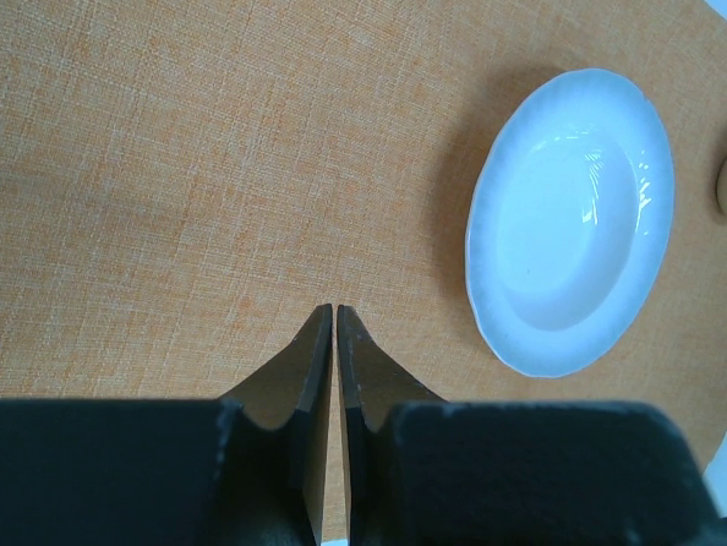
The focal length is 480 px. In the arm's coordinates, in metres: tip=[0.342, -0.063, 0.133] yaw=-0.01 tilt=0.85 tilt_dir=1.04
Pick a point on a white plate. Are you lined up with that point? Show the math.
White plate: at (570, 218)
Spot straight below the gripper: (232, 262)
Offset right in the image ≈ 0.250 m
Offset up in the image ≈ 0.011 m
Image right, in the arm's axes = (cos(yaw), sin(yaw)) = (cos(-0.01), sin(-0.01)) = (1.000, -0.010)
Image up, in the arm's axes = (-sin(yaw), cos(yaw)) = (0.010, 1.000)
Move = offset right × image right + offset up × image up = 0.250 × (1.000, -0.010) + 0.011 × (0.010, 1.000) = (0.250, 0.008) m
Goal = tip + move = (0.342, -0.063) + (0.250, 0.008) = (0.592, -0.055) m
Distance to move = √(0.250² + 0.008²) = 0.250 m
Lined up (within 0.02 m)? 0.250 ≥ 0.02, so no
